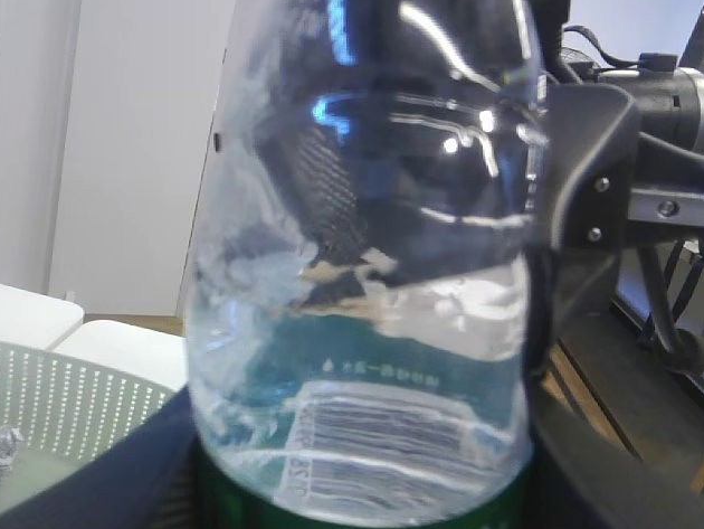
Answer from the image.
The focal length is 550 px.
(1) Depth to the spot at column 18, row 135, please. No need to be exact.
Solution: 1.4 m
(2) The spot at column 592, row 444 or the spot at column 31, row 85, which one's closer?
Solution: the spot at column 592, row 444
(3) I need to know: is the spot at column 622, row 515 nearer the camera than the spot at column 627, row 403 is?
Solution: yes
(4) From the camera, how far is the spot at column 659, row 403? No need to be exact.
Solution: 2.6 m
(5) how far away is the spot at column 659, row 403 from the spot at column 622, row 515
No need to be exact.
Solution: 2.9 m
